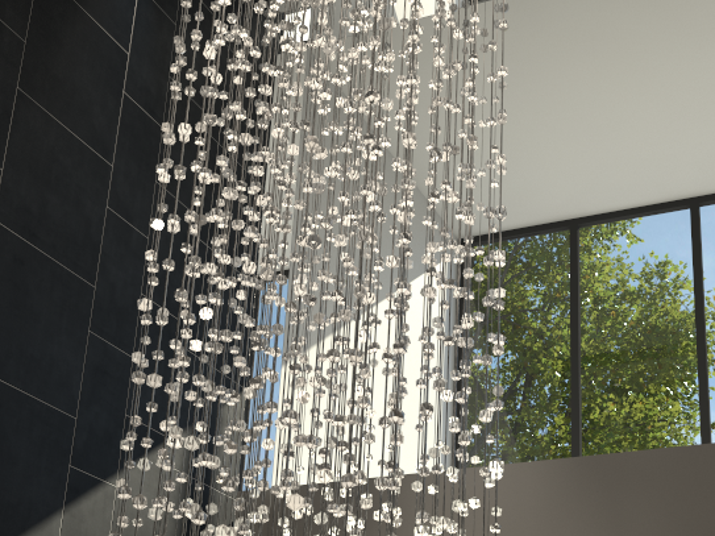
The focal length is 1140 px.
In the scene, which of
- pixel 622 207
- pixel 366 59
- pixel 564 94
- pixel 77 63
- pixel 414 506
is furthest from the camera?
pixel 622 207

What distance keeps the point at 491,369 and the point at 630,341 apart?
1007mm

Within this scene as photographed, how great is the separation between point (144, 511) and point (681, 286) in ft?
14.3

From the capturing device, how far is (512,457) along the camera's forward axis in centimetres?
762

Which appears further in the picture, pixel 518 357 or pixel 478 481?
pixel 518 357

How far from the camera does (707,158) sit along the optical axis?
747 cm

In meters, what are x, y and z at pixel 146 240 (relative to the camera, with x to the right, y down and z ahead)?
(-0.89, -0.10, 5.06)

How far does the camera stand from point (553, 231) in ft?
27.2

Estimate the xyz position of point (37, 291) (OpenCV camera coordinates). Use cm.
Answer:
(-117, 10, 438)

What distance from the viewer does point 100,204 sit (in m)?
4.83

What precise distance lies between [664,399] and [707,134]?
5.60 ft

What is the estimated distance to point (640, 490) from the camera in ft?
15.5

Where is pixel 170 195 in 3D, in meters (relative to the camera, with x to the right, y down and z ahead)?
(-0.82, -0.30, 5.29)

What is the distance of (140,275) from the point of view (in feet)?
16.3

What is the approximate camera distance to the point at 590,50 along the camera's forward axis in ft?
21.8

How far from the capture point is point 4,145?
439 cm

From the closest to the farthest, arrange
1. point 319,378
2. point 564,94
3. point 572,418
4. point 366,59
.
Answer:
point 319,378 → point 366,59 → point 564,94 → point 572,418

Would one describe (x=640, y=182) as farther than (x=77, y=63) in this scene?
Yes

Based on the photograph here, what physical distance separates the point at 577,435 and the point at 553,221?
1675 mm

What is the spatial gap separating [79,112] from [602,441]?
412 cm

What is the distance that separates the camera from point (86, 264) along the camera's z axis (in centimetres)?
467

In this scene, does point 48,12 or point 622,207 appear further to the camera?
point 622,207

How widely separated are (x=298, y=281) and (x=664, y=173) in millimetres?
4031
